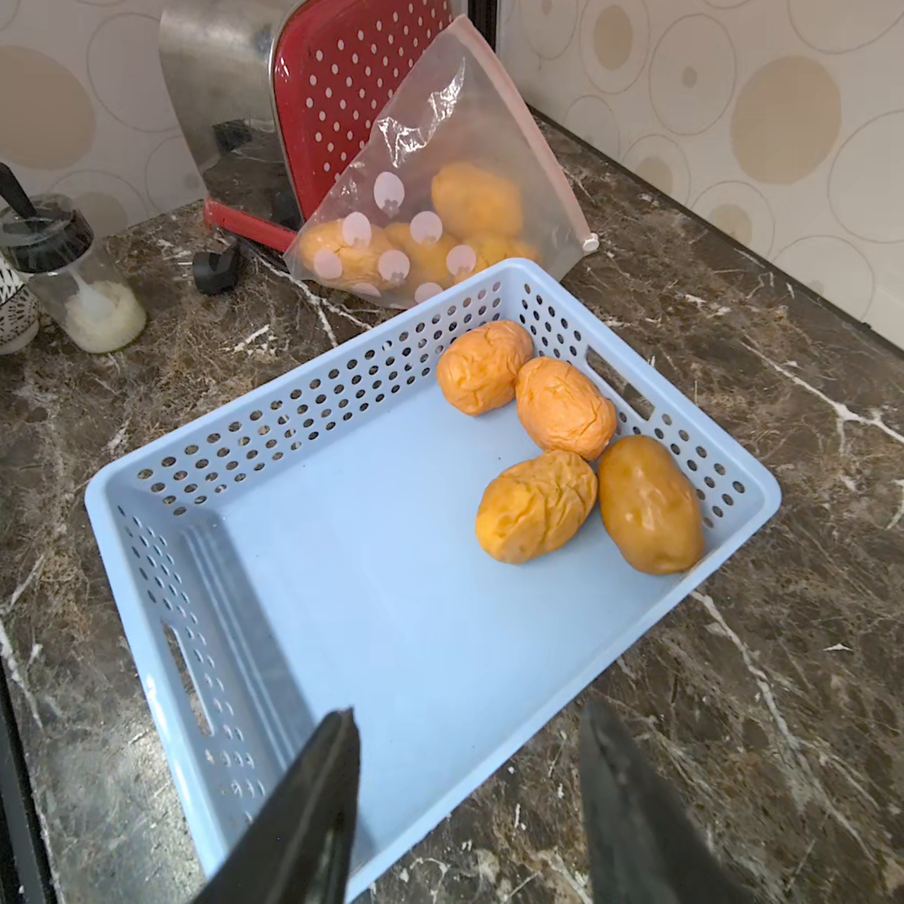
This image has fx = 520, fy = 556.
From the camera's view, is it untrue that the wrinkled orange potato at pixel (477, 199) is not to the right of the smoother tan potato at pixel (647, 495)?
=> no
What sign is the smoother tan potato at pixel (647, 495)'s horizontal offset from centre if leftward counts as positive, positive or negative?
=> negative
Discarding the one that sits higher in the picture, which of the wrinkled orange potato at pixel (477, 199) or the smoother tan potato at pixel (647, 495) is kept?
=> the smoother tan potato
